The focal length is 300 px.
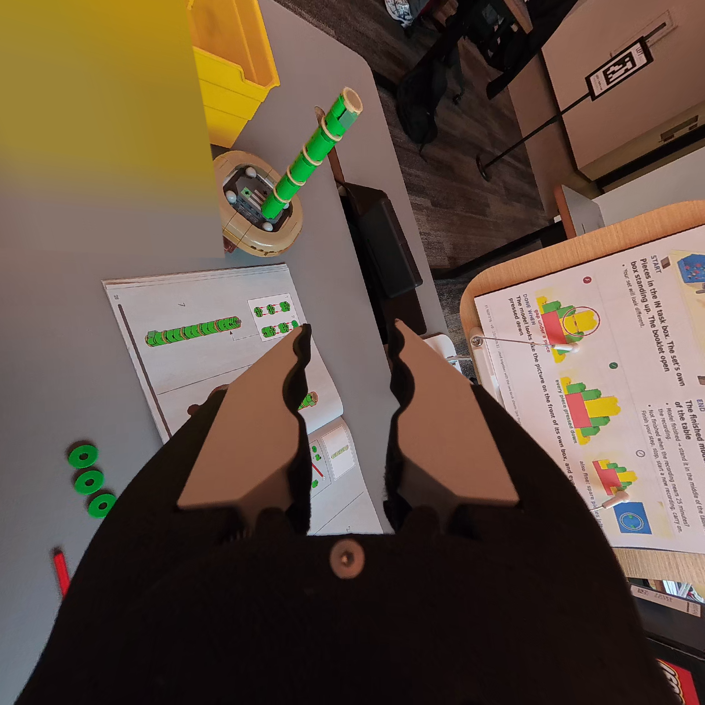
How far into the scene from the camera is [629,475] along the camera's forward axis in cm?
28.7

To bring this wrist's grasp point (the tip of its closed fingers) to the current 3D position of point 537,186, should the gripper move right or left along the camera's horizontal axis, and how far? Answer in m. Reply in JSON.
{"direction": "right", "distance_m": 2.360}

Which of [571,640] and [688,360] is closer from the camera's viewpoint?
[571,640]

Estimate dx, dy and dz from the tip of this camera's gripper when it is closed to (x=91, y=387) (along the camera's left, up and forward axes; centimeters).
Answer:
(19.8, -4.0, 7.3)

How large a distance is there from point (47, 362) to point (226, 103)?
0.882 feet

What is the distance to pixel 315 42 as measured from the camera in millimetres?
474

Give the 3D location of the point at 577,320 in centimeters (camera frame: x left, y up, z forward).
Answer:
(-22.5, 3.2, 29.6)

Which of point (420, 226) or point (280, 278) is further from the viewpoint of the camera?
point (420, 226)

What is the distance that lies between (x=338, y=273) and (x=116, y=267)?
0.797 feet

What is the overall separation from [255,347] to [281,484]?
0.261 m

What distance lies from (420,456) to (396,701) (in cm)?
4.1

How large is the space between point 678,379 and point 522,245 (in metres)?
1.648

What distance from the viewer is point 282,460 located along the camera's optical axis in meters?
0.071

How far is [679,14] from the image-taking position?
168.73 inches

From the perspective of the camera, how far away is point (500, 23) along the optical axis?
2.019 metres

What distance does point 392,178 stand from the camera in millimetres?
534

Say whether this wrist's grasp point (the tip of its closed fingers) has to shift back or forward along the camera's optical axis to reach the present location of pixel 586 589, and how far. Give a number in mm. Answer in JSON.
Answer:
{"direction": "back", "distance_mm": 103}

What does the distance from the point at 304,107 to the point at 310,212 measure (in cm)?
17.2

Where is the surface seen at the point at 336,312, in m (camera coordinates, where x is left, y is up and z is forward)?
(0.021, 0.053, 0.392)

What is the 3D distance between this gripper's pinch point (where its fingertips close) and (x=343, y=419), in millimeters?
232

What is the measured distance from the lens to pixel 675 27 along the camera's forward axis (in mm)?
4331

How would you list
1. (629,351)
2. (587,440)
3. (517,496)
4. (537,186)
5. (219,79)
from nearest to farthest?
(517,496) < (219,79) < (629,351) < (587,440) < (537,186)

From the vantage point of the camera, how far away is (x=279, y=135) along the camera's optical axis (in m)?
0.389

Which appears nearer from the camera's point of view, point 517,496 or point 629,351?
point 517,496

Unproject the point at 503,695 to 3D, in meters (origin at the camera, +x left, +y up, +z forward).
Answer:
(-0.019, -0.043, 0.037)

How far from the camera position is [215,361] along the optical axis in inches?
11.21

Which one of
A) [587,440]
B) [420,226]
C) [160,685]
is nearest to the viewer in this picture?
[160,685]
